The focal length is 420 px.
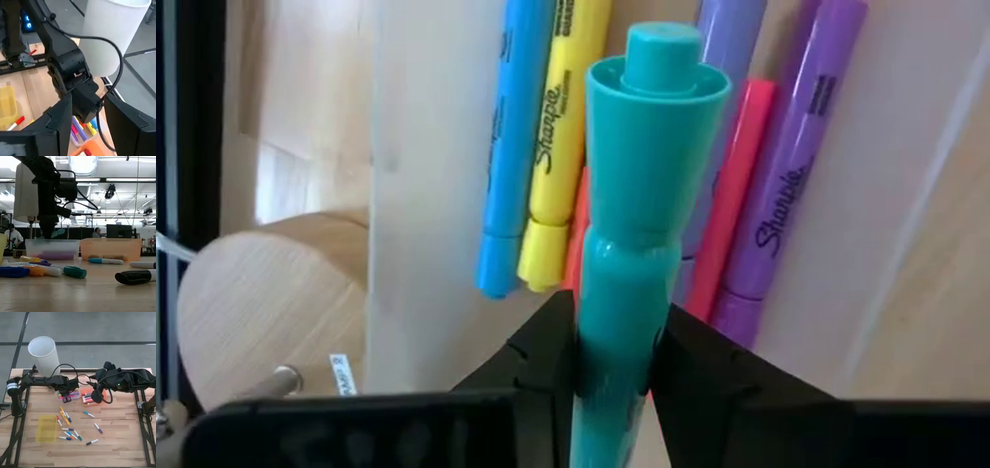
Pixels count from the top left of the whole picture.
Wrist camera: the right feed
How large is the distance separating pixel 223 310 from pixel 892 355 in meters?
0.28

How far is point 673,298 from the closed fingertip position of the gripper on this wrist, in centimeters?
3.5

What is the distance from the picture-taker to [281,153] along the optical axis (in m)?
0.20

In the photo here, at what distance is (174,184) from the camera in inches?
7.92

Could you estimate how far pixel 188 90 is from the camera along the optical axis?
19.1 centimetres

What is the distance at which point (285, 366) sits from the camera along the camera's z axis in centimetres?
18.9

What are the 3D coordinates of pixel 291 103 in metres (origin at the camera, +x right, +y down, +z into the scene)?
(-0.132, -0.062, 0.193)

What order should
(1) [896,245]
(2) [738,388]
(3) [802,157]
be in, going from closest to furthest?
(2) [738,388]
(3) [802,157]
(1) [896,245]

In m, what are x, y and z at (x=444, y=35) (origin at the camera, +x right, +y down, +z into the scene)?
(-0.053, -0.081, 0.167)

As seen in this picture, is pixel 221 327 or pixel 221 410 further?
pixel 221 327

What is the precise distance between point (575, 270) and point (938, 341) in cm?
13.2

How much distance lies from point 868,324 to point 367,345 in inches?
7.62

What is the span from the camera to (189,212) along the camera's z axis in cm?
21.0

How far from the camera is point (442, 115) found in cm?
17.6

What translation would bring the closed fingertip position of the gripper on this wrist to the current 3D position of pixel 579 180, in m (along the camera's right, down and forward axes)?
(-0.009, -0.040, 0.045)

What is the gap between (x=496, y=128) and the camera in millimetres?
152

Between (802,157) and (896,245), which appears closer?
(802,157)

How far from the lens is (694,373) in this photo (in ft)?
0.23

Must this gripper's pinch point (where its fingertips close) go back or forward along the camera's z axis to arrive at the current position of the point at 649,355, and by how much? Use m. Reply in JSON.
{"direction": "back", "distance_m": 0.026}

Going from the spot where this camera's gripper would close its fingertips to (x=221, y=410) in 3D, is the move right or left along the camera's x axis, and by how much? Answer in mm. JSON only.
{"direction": "left", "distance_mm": 40}

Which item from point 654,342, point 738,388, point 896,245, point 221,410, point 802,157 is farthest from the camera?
point 896,245

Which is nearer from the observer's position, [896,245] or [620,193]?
[620,193]

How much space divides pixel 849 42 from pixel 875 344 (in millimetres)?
107

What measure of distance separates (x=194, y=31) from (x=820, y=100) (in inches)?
9.93

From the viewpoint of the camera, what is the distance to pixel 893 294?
0.15 m

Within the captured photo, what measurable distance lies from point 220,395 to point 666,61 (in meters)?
0.26

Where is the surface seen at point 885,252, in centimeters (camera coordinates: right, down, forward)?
(10.8, 0.5, 14.6)
